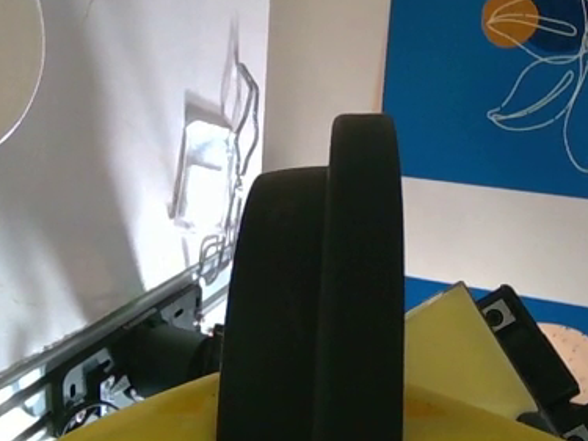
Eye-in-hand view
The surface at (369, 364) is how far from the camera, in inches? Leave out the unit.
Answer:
2.8
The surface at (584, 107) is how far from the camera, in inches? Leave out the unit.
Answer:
25.9
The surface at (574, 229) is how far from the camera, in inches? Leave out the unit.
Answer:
27.4
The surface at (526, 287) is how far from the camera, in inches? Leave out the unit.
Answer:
28.7
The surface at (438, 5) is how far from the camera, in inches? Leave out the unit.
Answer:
26.8
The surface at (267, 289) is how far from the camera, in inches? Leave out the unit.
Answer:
3.2
